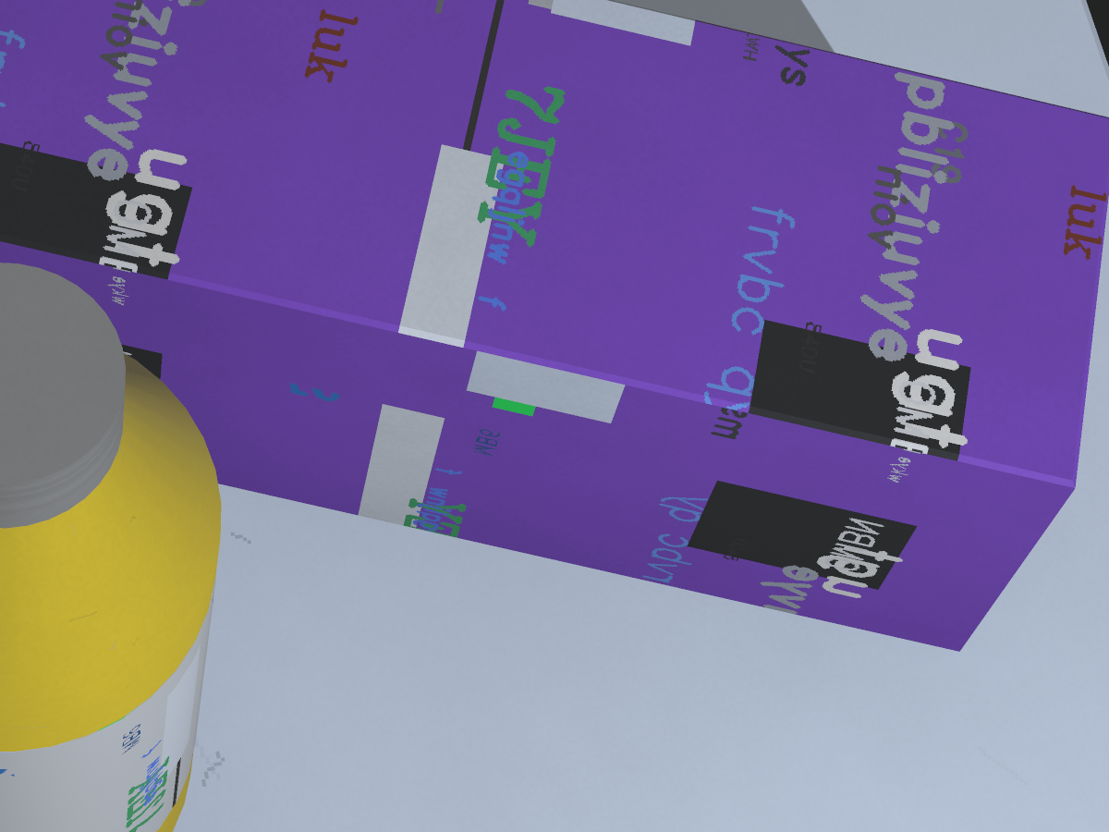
Q: Does pixel column 147, row 273 sit beyond the 10 inches mark from the camera?
A: Yes.
Q: What's farther from the viewpoint: pixel column 616, row 766 or pixel column 84, row 753?
A: Comparing pixel column 616, row 766 with pixel column 84, row 753, the object at greater depth is pixel column 616, row 766.
Q: If you measured straight from pixel column 616, row 766 to pixel column 147, row 273 with a ruler, what would you get?
A: As the crow flies, pixel column 616, row 766 to pixel column 147, row 273 is 4.6 inches.
Q: What depth would a depth sensor at the camera report for pixel column 500, row 27?
A: The distance between the lens and pixel column 500, row 27 is 19.4 inches.
Q: For this image, determine the depth of pixel column 642, row 287.
A: Along the camera's viewing axis, pixel column 642, row 287 is 18.8 inches out.
Q: From pixel column 642, row 287, how far is pixel column 500, row 27?
A: Between pixel column 642, row 287 and pixel column 500, row 27, the distance is 2.0 inches.
Q: How far off is pixel column 491, row 198 from whoever took this picture?
A: Relative to the camera, pixel column 491, row 198 sits at a depth of 18.9 inches.
Q: Along the viewing direction, how far away is pixel column 506, row 571?
A: The distance from the camera to pixel column 506, row 571 is 20.8 inches.
